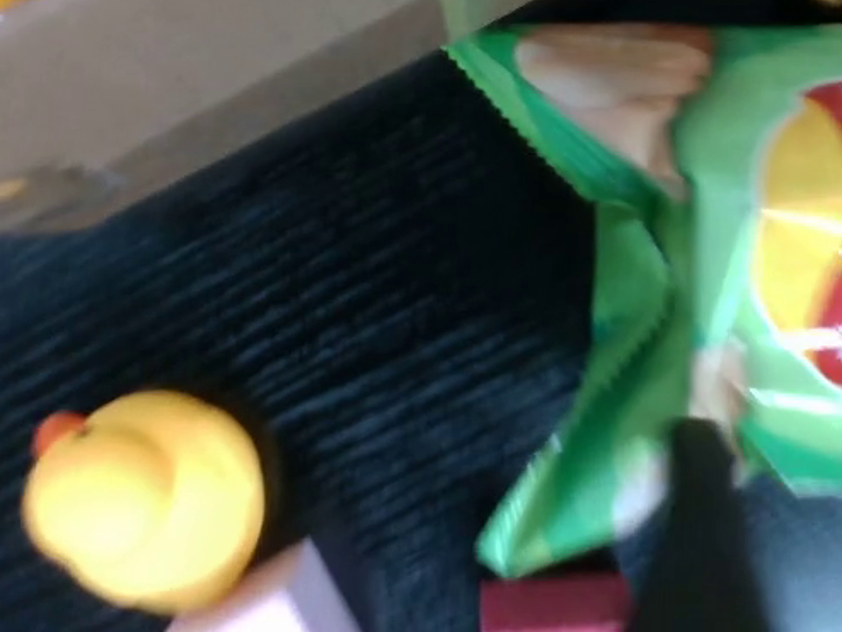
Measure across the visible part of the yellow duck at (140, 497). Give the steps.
True size ~ 4.8 cm
Endpoints: (31, 475), (263, 522)
Apparent size = sqrt((263 - 31)**2 + (522 - 475)**2) = 237 px
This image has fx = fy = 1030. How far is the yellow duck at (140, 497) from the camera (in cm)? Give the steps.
Distance from the camera = focal length * true size / apparent size = 1030 * 4.8 / 237 = 20.9 cm
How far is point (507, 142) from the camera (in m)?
0.258
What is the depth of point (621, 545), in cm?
24.3
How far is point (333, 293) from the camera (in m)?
0.257
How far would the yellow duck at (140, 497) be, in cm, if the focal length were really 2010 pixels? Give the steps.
Distance from the camera = focal length * true size / apparent size = 2010 * 4.8 / 237 = 40.7 cm
